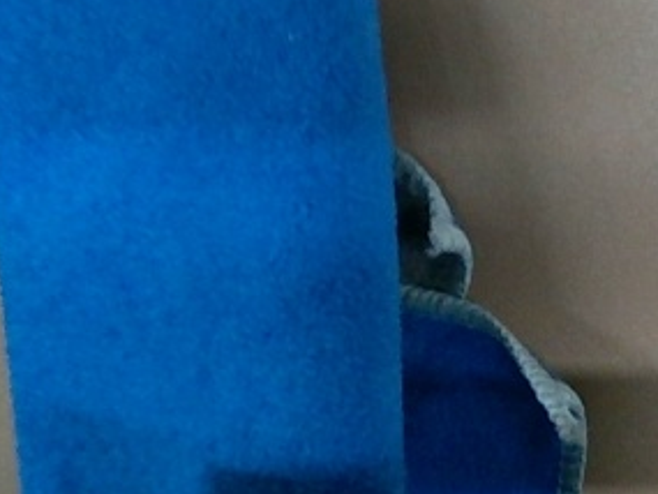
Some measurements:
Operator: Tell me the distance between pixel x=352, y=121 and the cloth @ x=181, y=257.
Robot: 1.7 in
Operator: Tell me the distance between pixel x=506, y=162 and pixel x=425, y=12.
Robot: 1.4 in
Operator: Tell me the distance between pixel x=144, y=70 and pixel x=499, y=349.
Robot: 3.6 in
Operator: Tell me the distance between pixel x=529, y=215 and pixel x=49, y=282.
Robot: 3.9 in
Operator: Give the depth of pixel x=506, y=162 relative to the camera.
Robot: 7.2 in
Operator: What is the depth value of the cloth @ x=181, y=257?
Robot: 7.0 in
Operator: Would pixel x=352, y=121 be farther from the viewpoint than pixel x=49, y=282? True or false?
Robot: false
